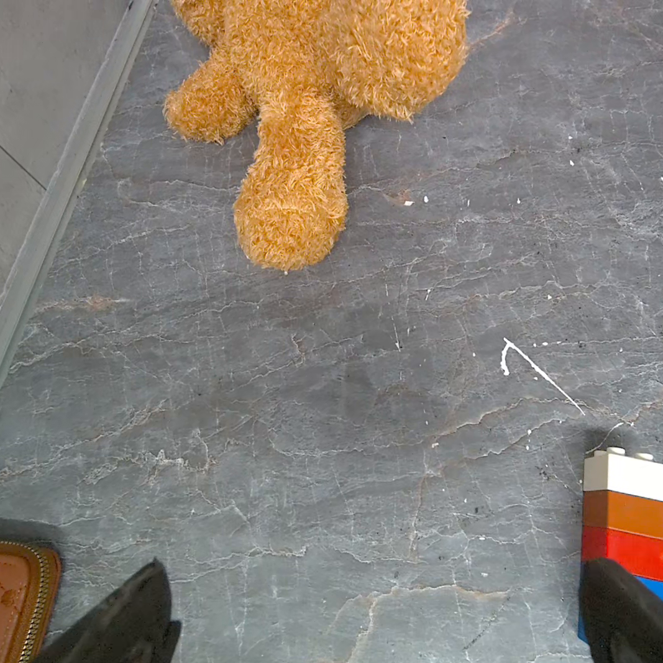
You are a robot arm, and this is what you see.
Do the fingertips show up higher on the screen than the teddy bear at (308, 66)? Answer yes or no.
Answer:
No
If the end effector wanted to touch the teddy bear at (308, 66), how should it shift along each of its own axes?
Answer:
Left 4.8 centimetres / up 12.5 centimetres / forward 27.3 centimetres
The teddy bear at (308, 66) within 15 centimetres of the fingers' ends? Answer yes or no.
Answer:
No
